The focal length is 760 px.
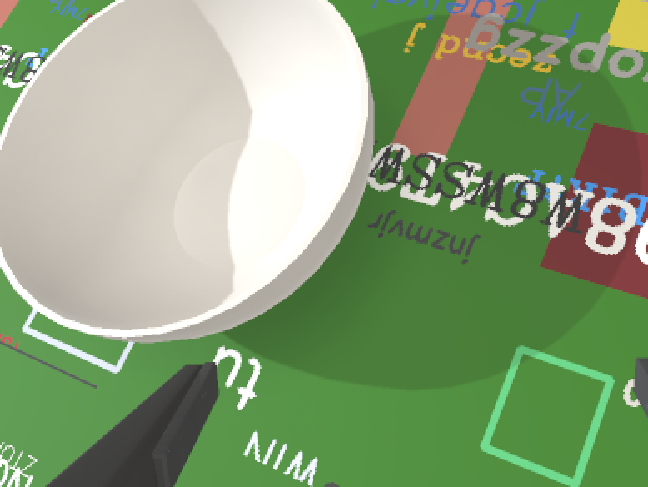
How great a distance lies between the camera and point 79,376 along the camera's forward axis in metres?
0.405

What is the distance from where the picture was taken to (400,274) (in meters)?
0.363

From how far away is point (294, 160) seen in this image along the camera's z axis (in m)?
0.406

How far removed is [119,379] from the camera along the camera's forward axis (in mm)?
396

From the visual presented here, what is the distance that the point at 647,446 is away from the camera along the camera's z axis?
11.58 inches

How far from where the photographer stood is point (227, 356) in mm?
379

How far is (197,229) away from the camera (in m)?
0.411

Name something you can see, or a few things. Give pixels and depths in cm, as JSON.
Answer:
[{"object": "bowl", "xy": [184, 157], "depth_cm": 43.0}]

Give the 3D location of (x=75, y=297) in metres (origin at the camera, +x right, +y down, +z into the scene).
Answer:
(-0.115, 0.025, 0.367)

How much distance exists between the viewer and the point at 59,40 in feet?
1.688
